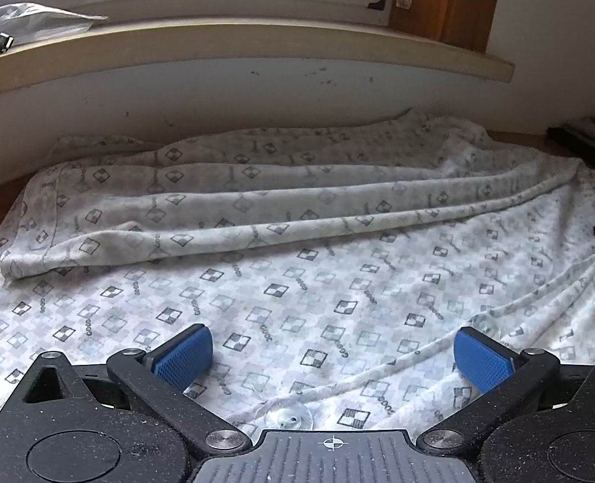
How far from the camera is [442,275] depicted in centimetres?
20.3

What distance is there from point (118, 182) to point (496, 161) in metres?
0.352

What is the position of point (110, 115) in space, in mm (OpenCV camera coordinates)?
(-165, -107, 284)

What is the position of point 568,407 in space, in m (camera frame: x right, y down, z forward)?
(0.054, 0.034, 0.055)

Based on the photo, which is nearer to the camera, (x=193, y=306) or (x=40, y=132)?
(x=193, y=306)

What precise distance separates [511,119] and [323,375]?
52.5 cm

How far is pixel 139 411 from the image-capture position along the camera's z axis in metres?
0.076

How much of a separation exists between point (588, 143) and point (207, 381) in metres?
0.708

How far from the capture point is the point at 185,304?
0.173m

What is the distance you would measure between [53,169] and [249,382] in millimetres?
214

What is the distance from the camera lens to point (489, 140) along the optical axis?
37.9 centimetres

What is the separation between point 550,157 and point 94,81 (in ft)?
1.704

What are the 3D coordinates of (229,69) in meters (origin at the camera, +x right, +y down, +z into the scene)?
(-0.063, -0.152, 0.305)

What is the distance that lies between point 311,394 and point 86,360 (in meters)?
0.099

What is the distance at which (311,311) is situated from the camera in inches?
7.01

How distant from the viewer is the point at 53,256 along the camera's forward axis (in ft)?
0.580

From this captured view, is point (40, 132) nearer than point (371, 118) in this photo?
Yes

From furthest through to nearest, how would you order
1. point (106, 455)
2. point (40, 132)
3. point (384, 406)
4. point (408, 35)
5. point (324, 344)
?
point (408, 35)
point (40, 132)
point (324, 344)
point (384, 406)
point (106, 455)

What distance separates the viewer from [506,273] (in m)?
0.206

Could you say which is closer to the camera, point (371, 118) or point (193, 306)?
point (193, 306)

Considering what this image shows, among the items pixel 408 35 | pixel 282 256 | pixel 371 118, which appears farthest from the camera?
pixel 371 118

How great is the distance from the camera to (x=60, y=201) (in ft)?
0.702

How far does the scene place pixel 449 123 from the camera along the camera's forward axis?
379 millimetres
